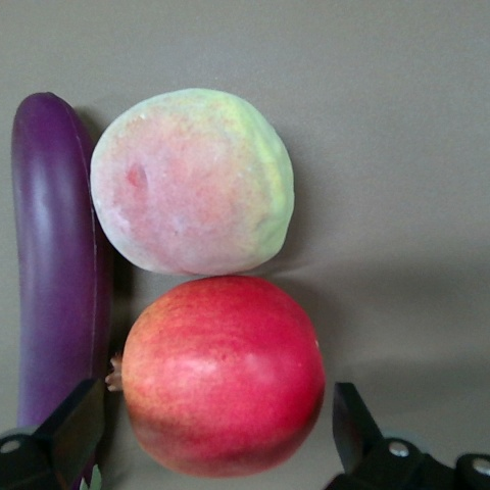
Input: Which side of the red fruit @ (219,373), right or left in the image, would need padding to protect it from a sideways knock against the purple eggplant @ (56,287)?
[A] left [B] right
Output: A
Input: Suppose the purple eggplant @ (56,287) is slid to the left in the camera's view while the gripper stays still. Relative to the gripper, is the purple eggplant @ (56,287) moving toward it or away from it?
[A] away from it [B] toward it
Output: A
